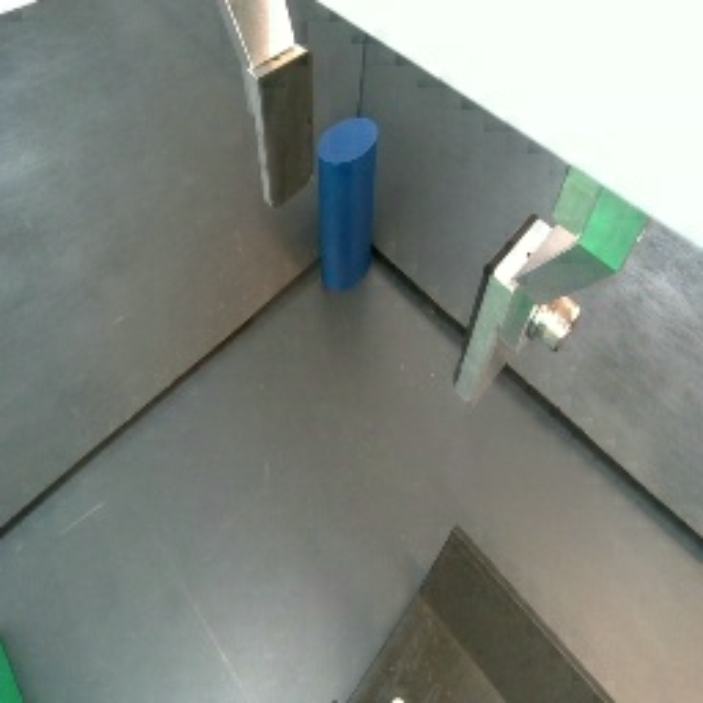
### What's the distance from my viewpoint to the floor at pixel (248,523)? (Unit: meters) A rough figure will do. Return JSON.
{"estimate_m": 0.29}

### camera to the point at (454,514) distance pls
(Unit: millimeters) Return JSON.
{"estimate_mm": 293}

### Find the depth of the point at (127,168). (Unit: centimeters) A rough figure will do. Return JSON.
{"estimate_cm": 31}

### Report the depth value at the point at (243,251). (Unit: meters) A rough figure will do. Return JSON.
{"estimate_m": 0.36}

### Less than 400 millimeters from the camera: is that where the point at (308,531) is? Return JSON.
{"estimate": true}

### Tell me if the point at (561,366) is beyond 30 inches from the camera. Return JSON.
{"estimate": false}

